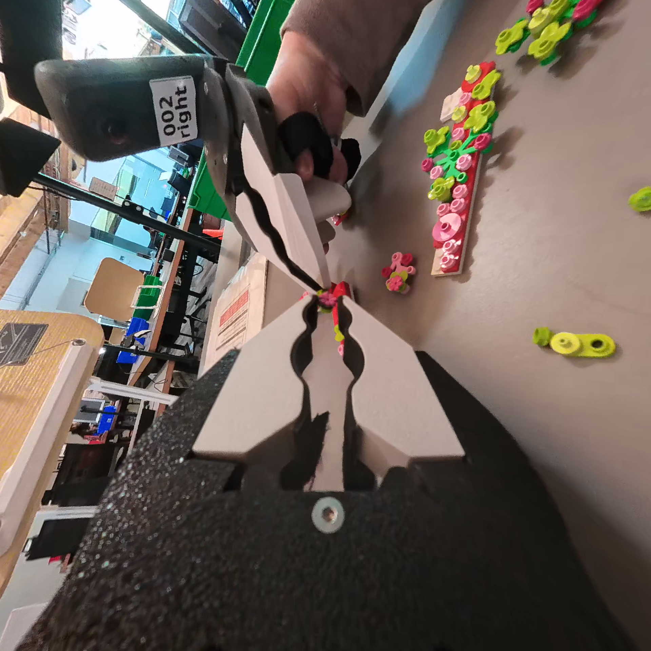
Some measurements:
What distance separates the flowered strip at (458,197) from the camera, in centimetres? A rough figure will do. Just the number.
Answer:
15
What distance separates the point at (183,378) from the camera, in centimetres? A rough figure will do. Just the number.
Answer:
220
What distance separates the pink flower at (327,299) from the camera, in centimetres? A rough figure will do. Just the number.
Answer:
15
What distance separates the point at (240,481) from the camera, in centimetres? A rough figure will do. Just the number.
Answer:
6
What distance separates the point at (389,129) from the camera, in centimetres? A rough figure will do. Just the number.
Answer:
23
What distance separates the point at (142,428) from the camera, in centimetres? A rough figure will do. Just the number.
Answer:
132
